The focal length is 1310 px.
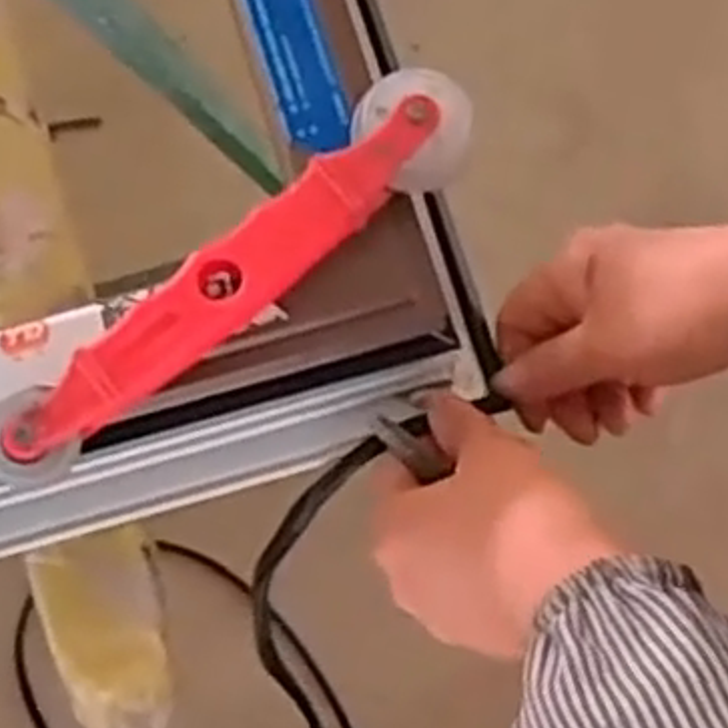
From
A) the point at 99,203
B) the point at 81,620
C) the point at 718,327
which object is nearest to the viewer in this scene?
the point at 718,327

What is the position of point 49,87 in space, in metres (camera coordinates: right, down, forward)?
(-0.348, -0.306, 1.439)

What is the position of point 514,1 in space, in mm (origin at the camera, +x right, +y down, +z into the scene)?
(175, -423, 1534)

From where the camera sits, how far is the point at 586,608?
1.316ft

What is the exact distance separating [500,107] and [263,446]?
1.095 m

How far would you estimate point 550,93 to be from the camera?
1.537m

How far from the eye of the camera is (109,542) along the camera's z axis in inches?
19.70

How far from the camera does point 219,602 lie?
1.279 meters

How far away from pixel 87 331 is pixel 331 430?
109 millimetres

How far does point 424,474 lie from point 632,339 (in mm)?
89

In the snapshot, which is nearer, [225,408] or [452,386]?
[225,408]

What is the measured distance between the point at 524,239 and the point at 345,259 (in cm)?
116.5

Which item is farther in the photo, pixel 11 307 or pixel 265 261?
pixel 11 307

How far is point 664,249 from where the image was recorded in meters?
0.458

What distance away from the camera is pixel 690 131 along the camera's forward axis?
1.551 m

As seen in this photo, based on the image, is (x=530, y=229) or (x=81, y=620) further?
(x=530, y=229)

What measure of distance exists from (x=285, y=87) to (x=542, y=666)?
0.224m

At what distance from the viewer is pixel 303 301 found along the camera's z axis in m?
0.450

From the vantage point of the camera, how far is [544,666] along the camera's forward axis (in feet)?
1.261

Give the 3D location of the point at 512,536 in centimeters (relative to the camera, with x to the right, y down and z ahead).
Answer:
(4.8, 5.6, 42.6)

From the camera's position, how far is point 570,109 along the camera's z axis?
5.043 feet

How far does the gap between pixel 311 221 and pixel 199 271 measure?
0.041 metres

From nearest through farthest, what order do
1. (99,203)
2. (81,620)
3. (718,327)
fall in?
1. (718,327)
2. (81,620)
3. (99,203)
